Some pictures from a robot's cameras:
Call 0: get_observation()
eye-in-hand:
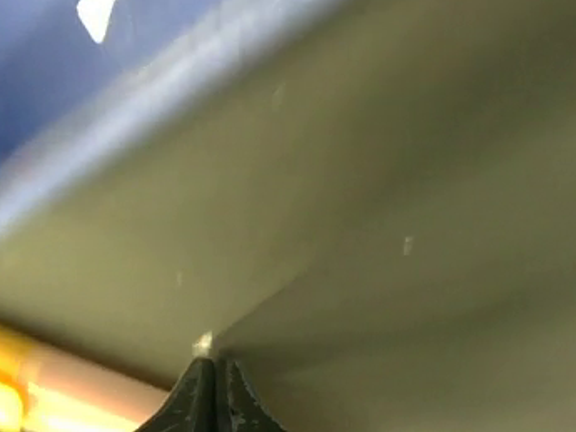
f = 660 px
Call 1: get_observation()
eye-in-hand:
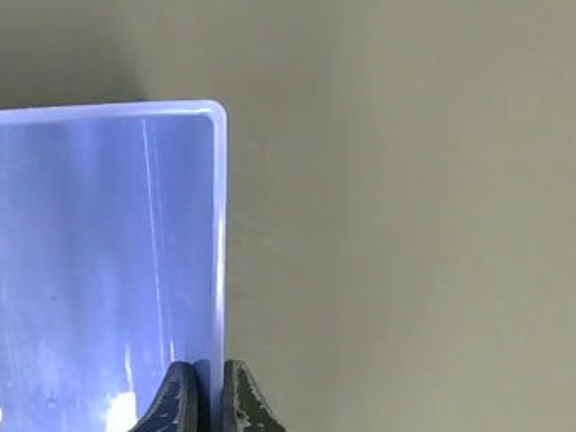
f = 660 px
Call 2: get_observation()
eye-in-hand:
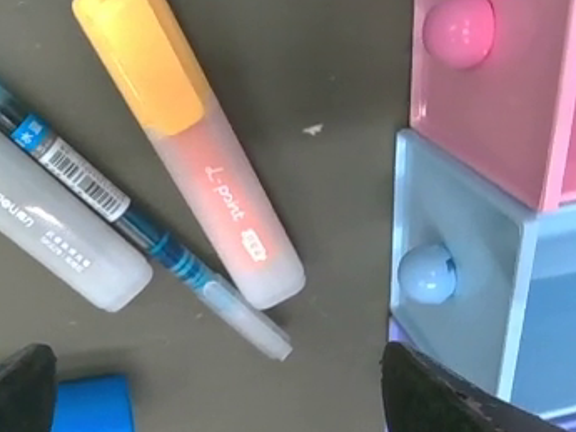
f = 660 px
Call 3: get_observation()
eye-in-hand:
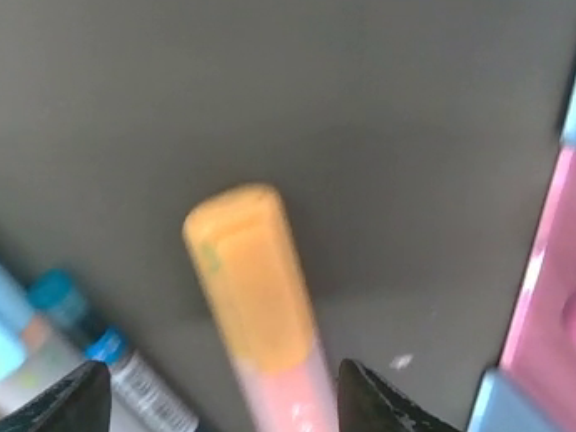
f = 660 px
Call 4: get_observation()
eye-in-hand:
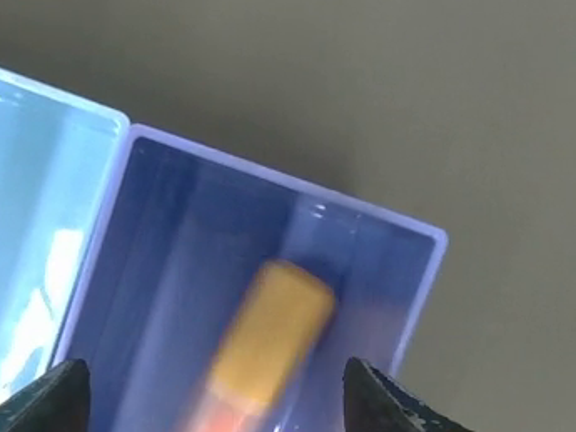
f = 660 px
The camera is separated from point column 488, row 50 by 22.2 cm.
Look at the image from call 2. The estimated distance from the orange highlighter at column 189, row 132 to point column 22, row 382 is 9.6 cm.
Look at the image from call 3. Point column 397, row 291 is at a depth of 18.6 cm.
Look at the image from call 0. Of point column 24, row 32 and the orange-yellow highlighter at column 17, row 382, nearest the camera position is point column 24, row 32.
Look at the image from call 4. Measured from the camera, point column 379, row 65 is 22.0 cm away.
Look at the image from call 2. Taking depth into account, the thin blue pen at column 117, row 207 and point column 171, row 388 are 8.1 cm apart.
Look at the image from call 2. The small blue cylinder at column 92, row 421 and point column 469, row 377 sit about 12.5 cm from each other.
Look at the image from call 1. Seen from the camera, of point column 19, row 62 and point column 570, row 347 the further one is point column 570, row 347.
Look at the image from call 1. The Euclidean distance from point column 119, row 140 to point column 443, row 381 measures 13.0 cm.
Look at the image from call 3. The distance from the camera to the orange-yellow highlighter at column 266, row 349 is 16.1 cm.
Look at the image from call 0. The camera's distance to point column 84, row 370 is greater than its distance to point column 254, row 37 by 3.6 cm.
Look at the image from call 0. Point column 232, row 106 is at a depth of 12.2 cm.
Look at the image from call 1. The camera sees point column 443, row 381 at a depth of 21.7 cm.
